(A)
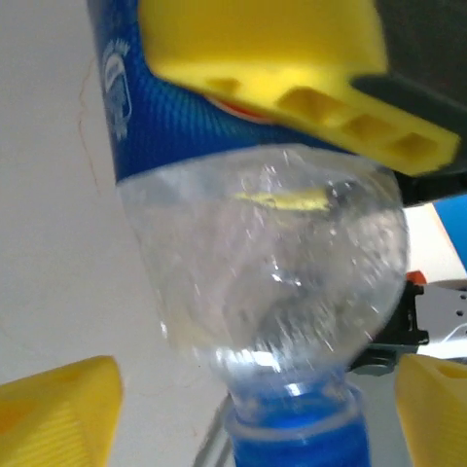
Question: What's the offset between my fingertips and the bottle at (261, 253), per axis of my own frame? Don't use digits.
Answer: right by zero millimetres, up by thirty-nine millimetres and back by eight millimetres

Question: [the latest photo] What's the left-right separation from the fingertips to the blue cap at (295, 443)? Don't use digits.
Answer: right by seven millimetres

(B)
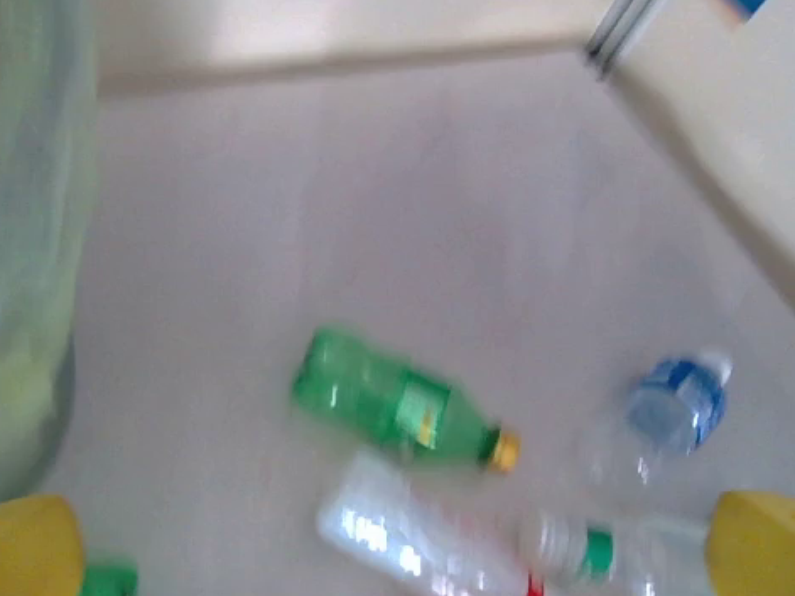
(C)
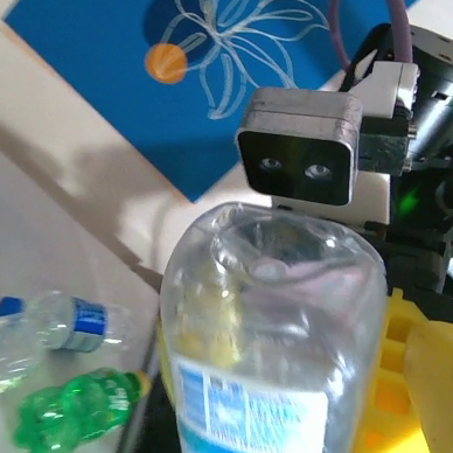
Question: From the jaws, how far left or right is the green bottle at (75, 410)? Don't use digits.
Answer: left by one hundred three millimetres

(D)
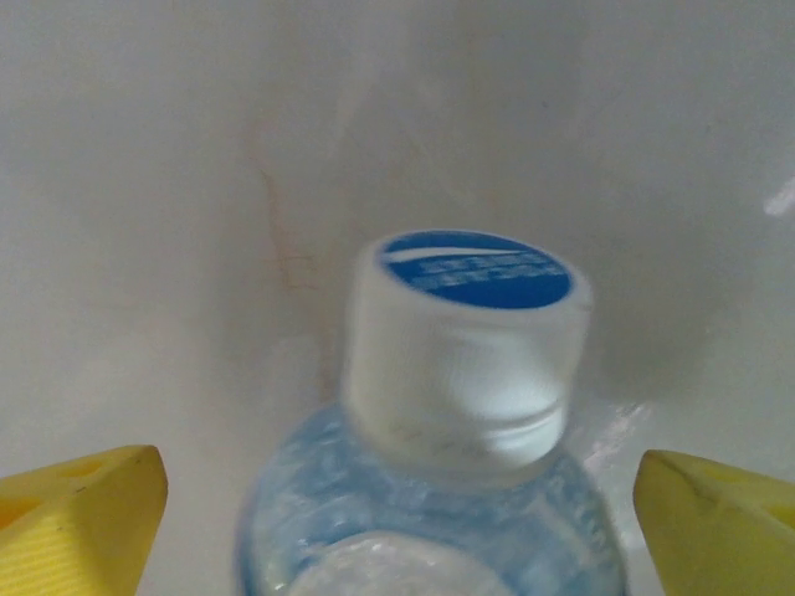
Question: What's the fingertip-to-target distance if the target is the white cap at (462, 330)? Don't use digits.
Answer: thirty-six millimetres

